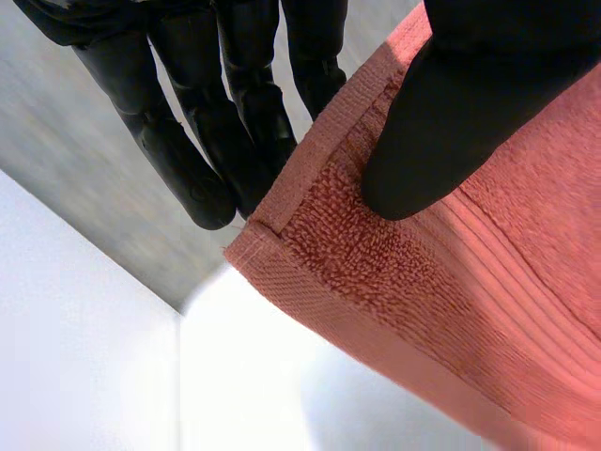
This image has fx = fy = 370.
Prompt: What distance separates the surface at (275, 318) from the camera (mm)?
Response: 540 mm

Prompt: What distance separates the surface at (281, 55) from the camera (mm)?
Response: 642 mm

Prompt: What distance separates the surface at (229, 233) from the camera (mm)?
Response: 761 mm

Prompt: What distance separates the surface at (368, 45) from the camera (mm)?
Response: 670 mm

